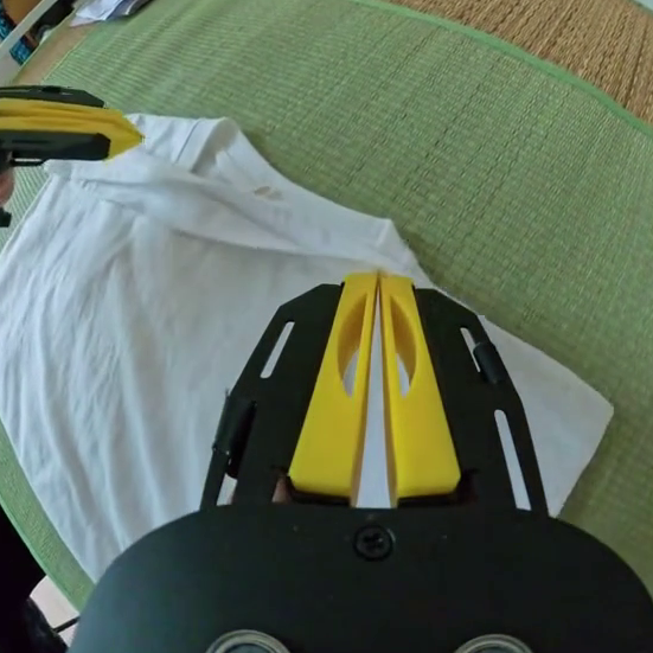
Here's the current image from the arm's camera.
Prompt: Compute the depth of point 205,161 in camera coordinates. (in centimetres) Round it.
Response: 29cm.

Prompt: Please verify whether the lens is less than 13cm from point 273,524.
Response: Yes.

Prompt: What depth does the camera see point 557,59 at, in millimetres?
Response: 225mm.

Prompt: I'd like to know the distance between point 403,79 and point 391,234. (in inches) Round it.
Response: 7in.

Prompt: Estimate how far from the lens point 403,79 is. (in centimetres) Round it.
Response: 26cm.

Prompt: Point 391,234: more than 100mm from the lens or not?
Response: Yes.

